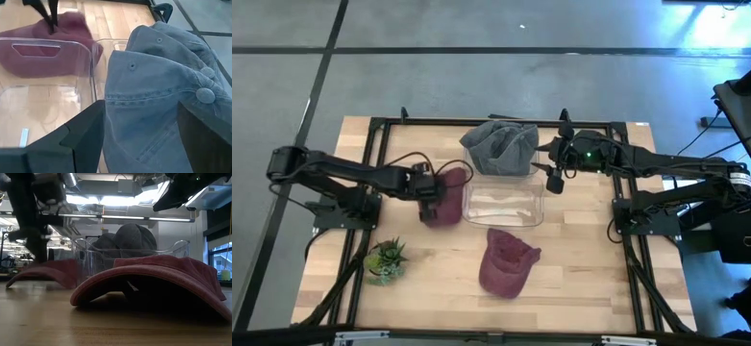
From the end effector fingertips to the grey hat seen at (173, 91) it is three inches.
